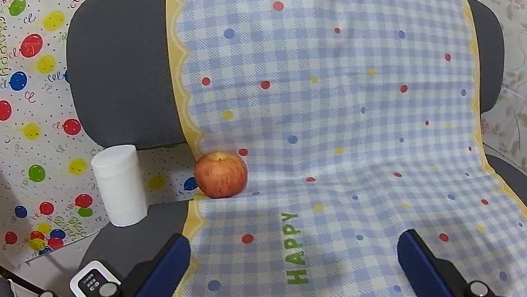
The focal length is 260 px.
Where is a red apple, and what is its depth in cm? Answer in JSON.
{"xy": [221, 174], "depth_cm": 35.8}
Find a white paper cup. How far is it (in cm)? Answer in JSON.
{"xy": [120, 186], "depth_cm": 29.4}
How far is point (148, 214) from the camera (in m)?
0.345
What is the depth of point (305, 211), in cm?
34.8
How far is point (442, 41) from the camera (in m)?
0.390
